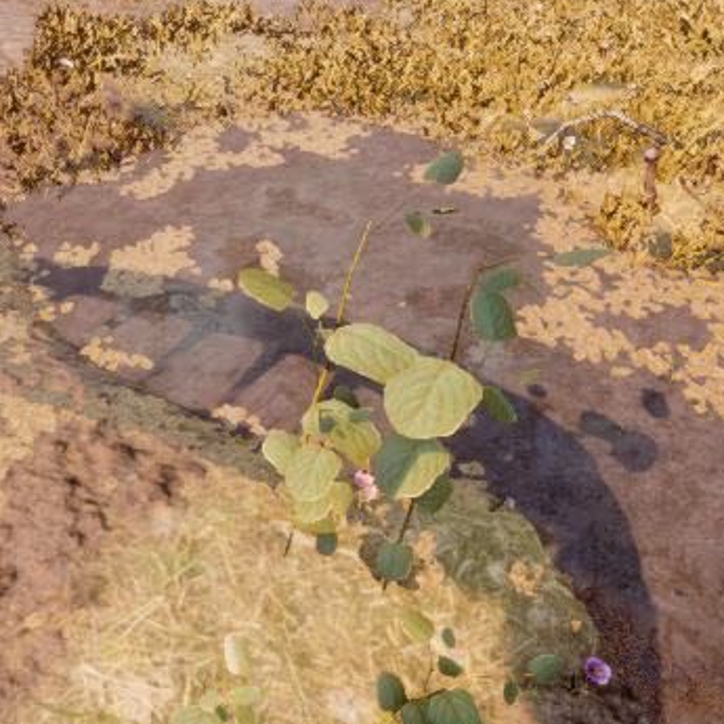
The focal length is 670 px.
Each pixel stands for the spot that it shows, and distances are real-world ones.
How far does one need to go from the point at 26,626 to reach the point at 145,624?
0.81 meters

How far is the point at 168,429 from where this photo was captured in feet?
19.7

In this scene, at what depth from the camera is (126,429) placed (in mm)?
5832

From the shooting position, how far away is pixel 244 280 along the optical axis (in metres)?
3.77

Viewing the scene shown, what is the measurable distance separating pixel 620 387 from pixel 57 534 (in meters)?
5.80

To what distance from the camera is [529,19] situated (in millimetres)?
16004

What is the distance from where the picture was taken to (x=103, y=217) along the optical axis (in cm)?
948

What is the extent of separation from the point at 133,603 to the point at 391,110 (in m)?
10.9

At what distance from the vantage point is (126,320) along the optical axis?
25.2 feet

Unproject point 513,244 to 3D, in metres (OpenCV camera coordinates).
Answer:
(1.98, -1.55, 9.72)

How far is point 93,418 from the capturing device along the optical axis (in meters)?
5.83

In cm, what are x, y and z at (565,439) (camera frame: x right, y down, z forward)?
(193, 79, 685)

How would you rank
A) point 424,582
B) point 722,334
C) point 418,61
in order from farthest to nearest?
point 418,61, point 722,334, point 424,582

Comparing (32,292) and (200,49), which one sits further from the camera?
(200,49)

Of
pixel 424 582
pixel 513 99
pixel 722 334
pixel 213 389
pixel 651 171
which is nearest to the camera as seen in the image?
pixel 424 582

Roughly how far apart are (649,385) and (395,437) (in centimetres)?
463

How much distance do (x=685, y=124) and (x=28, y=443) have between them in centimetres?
1012

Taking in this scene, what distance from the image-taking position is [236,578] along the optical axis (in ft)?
16.0

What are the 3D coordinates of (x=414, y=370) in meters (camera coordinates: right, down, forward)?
(0.24, 0.05, 3.44)

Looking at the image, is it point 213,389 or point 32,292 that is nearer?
point 213,389

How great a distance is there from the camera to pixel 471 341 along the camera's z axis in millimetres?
7952

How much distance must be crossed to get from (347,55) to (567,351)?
9.18 m

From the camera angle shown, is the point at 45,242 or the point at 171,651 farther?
the point at 45,242
